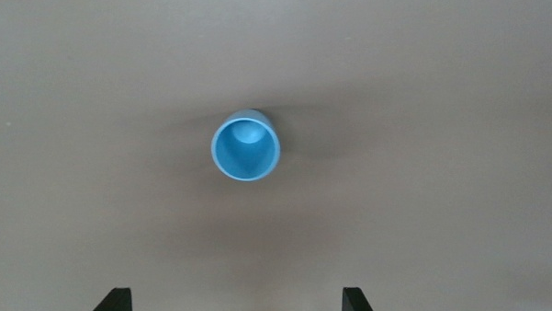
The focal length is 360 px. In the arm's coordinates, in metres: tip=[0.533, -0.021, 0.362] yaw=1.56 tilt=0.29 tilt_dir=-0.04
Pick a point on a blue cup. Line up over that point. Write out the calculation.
Blue cup: pixel (244, 144)
Going straight down, the gripper lands at: (253, 119)
Offset right in the picture ≈ -0.015 m
Offset up in the picture ≈ -0.053 m
Picture right, in the arm's axes = (cos(yaw), sin(yaw)) = (cos(1.56), sin(1.56)) = (0.011, 1.000)
Picture up, in the arm's axes = (-sin(yaw), cos(yaw)) = (-1.000, 0.011)
Move = offset right × picture right + offset up × picture up = -0.015 × (0.011, 1.000) + (-0.053) × (-1.000, 0.011) = (0.053, -0.016) m
Target = tip + move = (0.533, -0.021) + (0.053, -0.016) = (0.586, -0.037) m
Length of the move = √(0.053² + (-0.016)²) = 0.055 m
Lined up before moving (within 0.02 m)? 0.055 ≥ 0.02, so no
